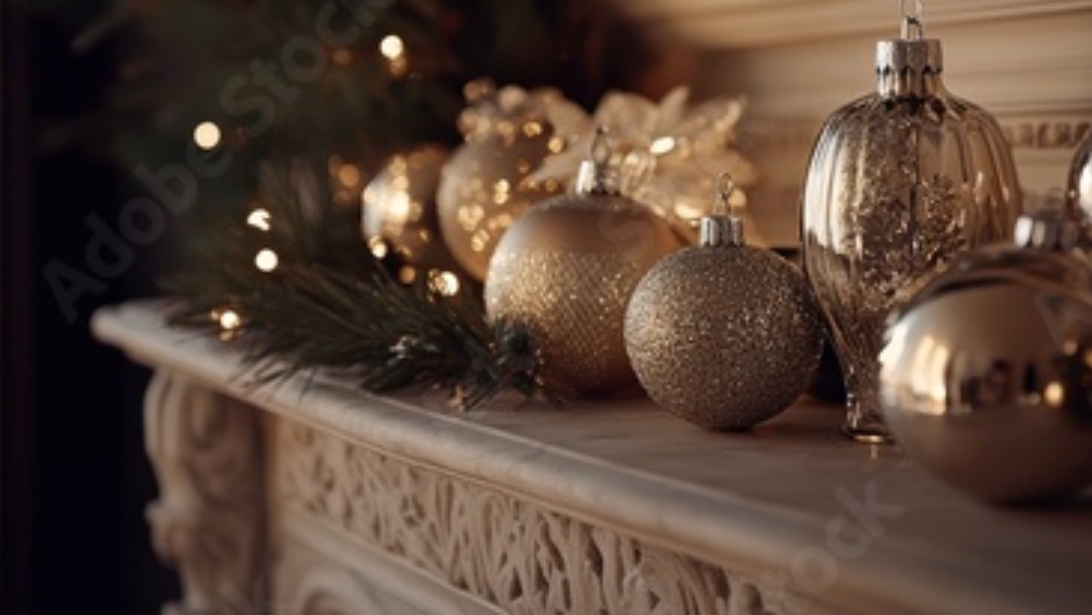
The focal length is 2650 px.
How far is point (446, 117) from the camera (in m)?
1.376
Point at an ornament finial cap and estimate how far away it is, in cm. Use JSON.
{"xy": [908, 43], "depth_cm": 94.2}
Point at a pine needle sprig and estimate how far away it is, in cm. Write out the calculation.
Pixel: (338, 306)
Opposite edges: (195, 255), (538, 386)
Size in pixels = √((538 - 195)² + (386 - 255)²) = 367 px
Actual size ≈ 15.2 cm
Distance = focal length · actual size / size in pixels = 2650 · 15.2 / 367 = 109.8 cm
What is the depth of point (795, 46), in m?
1.242
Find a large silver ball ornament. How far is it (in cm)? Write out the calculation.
Pixel: (998, 374)
Opposite edges: (989, 500), (1003, 246)
Size in pixels = √((1003 - 989)² + (500 - 246)²) = 254 px
Actual size ≈ 7.6 cm
Distance = focal length · actual size / size in pixels = 2650 · 7.6 / 254 = 79.3 cm
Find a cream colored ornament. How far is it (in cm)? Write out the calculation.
Pixel: (577, 279)
Opposite edges: (556, 392), (601, 135)
Size in pixels = √((601 - 556)² + (392 - 135)²) = 261 px
Actual size ≈ 9.9 cm
Distance = focal length · actual size / size in pixels = 2650 · 9.9 / 261 = 100.5 cm
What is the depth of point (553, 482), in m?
0.894
